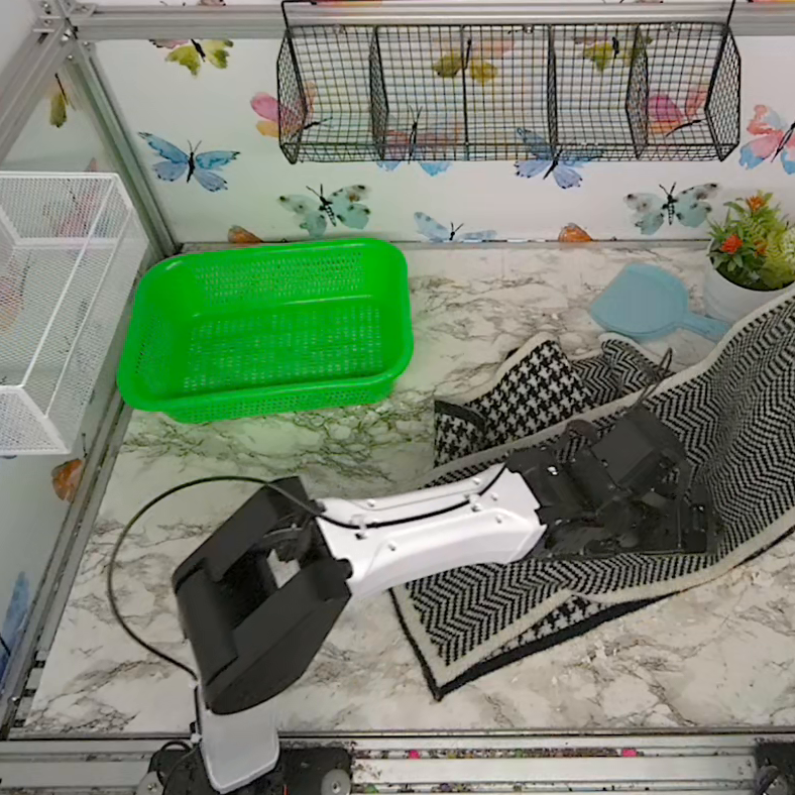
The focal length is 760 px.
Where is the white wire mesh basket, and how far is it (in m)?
(25, 285), 0.922 m
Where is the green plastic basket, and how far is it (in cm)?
(221, 332), 112.3 cm
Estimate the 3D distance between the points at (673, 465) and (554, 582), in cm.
28.0
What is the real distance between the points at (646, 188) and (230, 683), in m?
0.95
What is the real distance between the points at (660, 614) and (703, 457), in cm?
18.5
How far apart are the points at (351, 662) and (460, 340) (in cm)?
46.1
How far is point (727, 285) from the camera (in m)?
1.03
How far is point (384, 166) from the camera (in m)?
1.16
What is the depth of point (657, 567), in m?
0.88
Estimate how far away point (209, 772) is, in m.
0.61
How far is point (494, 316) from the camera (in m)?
1.15
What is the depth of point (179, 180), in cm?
116.5
